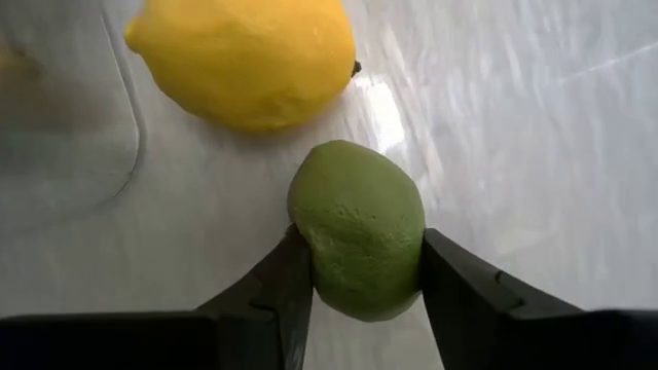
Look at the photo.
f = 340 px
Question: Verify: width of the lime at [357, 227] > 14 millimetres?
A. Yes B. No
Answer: A

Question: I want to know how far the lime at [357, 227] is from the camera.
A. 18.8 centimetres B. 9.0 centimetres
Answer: B

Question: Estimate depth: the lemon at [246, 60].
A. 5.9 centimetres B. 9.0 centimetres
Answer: B

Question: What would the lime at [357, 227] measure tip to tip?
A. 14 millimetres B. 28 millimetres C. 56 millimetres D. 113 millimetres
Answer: C

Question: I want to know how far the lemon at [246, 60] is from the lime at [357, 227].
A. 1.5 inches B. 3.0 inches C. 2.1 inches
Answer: C

